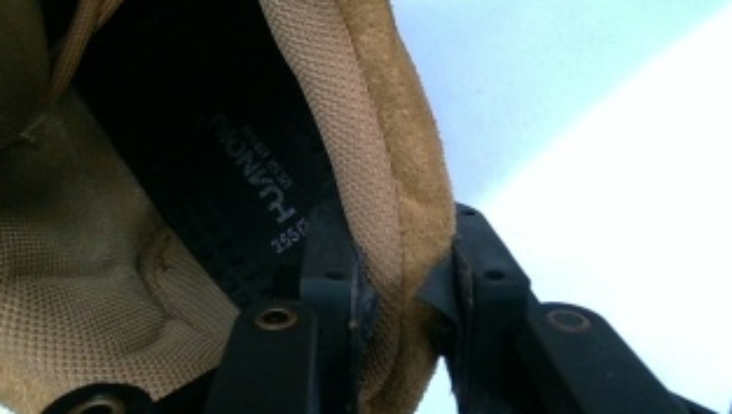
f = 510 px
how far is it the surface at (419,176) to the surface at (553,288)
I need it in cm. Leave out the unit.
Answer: 16.3
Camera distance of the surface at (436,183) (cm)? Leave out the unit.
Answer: 8.6
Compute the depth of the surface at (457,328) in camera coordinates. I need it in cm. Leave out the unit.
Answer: 8.2
